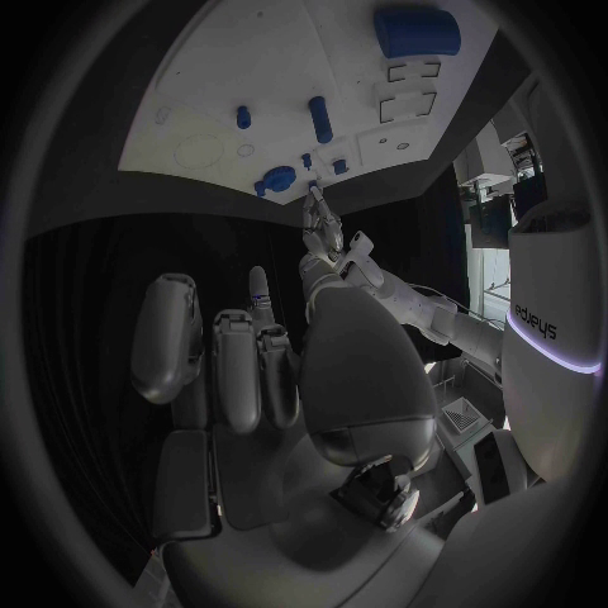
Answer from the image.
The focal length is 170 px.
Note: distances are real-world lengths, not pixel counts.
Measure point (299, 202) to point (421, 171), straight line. 14.2 in
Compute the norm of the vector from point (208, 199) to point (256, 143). 6.6 in
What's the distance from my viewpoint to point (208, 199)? 11.5 in
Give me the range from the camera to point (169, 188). 7.8 in
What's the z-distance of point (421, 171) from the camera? 13.5 in
